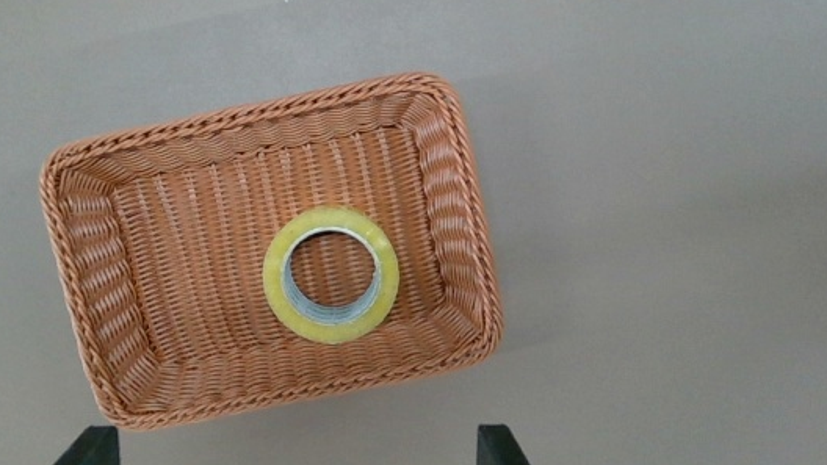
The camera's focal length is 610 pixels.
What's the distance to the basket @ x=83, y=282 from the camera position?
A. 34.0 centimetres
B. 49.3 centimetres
B
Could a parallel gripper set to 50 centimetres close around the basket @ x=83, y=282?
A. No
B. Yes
B
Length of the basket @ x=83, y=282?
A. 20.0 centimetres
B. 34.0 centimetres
B
